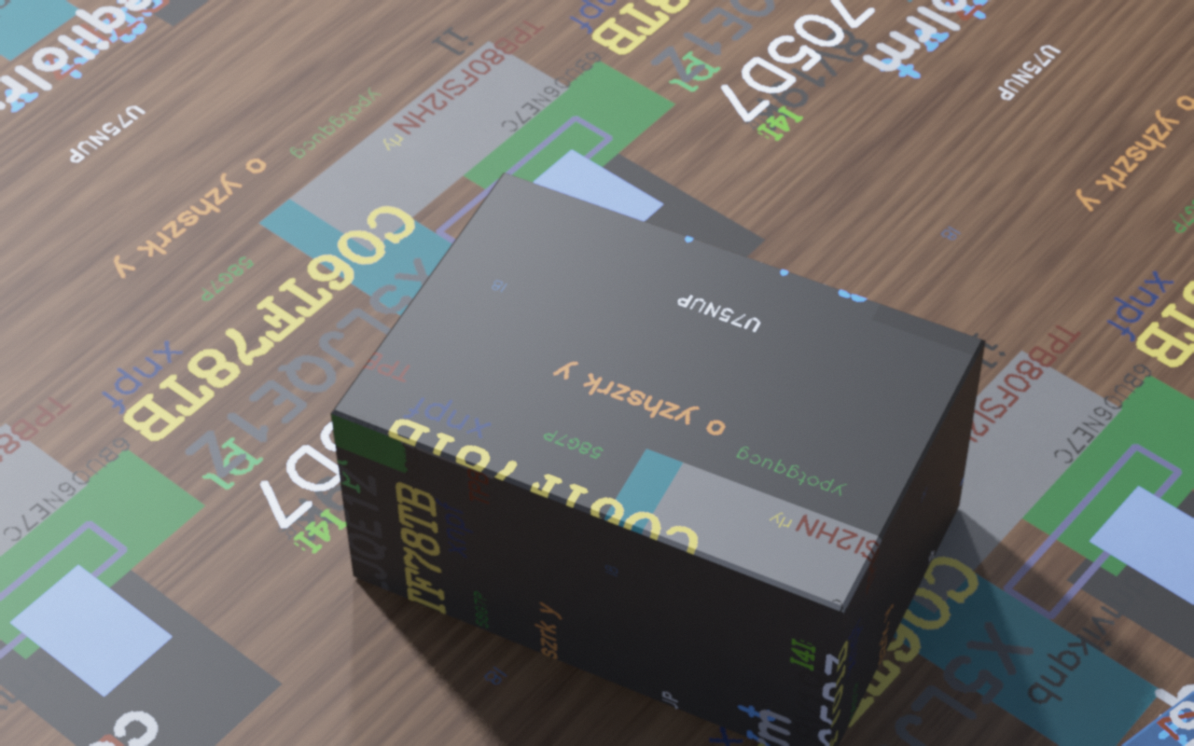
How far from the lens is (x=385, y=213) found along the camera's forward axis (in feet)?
2.172

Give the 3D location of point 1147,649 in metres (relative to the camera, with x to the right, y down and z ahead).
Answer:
(0.121, 0.061, 0.574)

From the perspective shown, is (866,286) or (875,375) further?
(866,286)

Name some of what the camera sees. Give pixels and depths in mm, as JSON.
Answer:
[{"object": "box", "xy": [658, 462], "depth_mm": 533}]

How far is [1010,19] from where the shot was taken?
27.81 inches

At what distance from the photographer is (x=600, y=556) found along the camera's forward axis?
0.535 m

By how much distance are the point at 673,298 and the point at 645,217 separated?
0.331 ft

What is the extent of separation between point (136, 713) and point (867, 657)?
0.159 metres

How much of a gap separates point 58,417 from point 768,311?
0.177 metres

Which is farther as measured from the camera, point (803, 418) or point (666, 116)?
point (666, 116)

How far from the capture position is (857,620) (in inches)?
20.75

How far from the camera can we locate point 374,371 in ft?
1.803

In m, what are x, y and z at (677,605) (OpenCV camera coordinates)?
(0.017, 0.048, 0.535)

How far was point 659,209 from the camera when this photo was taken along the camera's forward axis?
0.662 meters

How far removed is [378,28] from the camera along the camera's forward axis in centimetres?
70.7

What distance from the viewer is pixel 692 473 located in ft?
1.743

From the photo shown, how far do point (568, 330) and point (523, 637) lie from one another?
7.0 centimetres

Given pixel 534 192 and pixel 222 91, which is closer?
pixel 534 192
